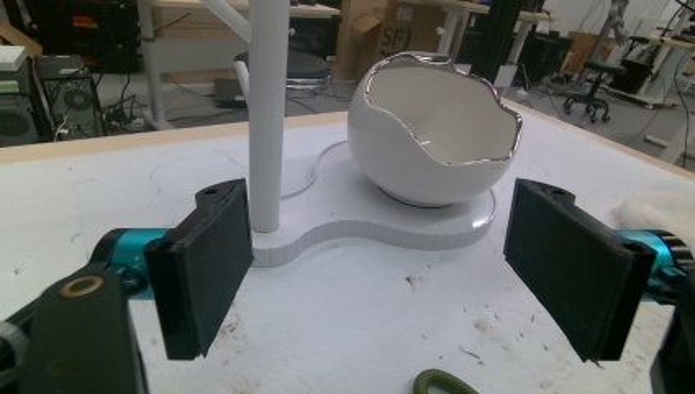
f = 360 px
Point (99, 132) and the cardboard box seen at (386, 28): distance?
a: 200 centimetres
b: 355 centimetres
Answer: a
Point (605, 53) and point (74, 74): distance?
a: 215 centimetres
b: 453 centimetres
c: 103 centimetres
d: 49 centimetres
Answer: b
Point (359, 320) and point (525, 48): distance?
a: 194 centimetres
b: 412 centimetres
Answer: b
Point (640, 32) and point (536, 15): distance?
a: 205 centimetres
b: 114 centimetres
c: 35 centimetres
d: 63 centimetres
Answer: a
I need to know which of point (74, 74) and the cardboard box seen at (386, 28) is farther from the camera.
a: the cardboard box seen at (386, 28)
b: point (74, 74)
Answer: a
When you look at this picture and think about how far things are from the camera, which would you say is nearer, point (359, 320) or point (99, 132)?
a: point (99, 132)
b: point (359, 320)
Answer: b
